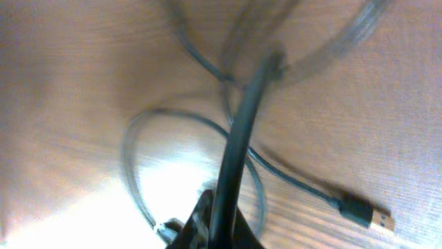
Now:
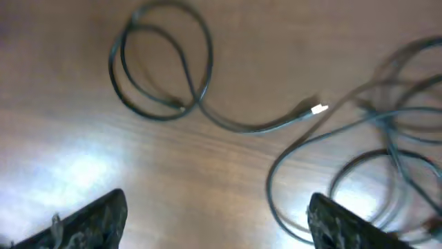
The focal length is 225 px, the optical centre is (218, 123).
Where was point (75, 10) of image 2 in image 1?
[126, 49]
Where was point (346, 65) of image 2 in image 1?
out of view
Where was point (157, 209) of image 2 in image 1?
out of view
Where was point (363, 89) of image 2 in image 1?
out of view
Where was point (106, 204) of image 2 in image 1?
on the gripper
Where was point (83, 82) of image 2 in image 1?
[138, 139]
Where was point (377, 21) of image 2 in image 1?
out of view
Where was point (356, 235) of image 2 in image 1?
on the gripper
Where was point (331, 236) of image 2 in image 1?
on the gripper
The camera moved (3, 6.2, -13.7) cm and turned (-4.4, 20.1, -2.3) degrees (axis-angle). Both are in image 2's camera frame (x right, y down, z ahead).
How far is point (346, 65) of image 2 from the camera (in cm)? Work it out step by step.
Same point in image 1: out of view, so can't triangulate
Depth by eye: about 27.9 cm
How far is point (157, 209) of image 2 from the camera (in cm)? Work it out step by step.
Same point in image 1: out of view, so can't triangulate
Depth by eye: about 38.1 cm
